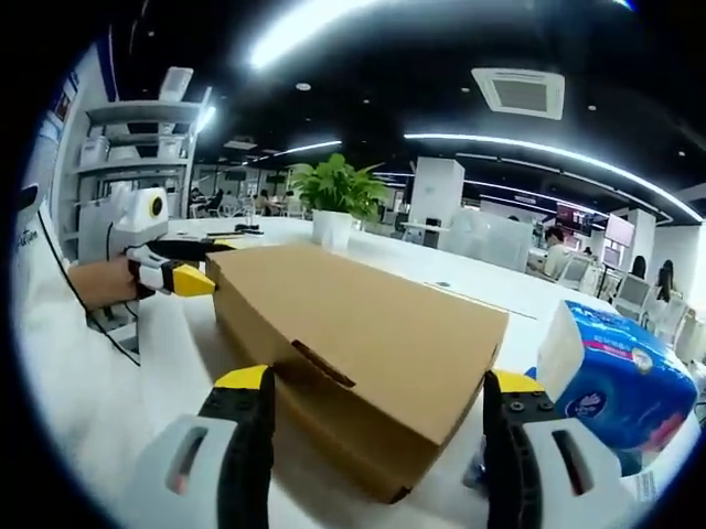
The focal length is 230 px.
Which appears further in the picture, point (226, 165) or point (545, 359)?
point (226, 165)

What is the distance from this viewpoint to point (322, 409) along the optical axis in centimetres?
9.9

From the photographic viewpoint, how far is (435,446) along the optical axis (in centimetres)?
6.0

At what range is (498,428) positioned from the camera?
62 millimetres

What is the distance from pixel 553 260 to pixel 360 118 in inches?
142.62

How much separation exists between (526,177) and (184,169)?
6.299 metres

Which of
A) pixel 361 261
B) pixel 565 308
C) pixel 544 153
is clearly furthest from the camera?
pixel 544 153

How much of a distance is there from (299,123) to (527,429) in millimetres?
4881

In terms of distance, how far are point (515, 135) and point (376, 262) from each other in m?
3.554

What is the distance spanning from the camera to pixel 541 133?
2229 mm

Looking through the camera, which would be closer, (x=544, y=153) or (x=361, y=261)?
(x=361, y=261)

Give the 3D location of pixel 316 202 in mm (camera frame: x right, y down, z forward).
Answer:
(-196, -234, 774)

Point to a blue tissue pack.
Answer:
[618,380]

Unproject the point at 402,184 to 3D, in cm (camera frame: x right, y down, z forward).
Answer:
(73.9, -207.7, 542.4)

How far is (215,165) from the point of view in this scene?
176.05 inches

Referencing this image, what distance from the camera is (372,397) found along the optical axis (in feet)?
0.260

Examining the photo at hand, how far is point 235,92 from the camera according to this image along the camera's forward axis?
7.454 ft

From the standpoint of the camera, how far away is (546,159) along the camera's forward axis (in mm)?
3156
